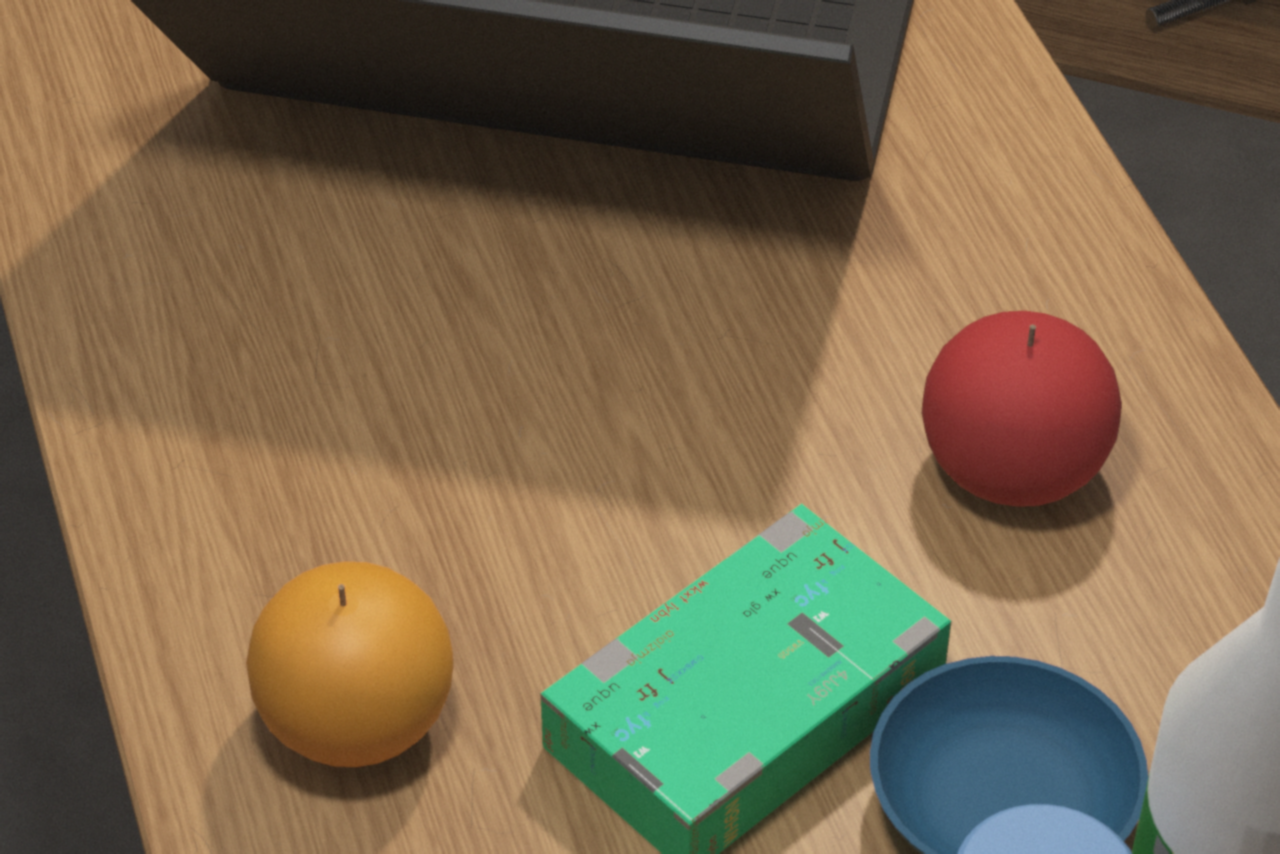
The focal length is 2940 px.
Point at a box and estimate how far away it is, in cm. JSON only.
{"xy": [742, 685], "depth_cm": 111.4}
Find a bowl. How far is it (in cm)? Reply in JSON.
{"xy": [1002, 750], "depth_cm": 113.3}
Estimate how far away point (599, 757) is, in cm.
110.2
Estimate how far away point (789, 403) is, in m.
1.261
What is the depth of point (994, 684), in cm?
113.9
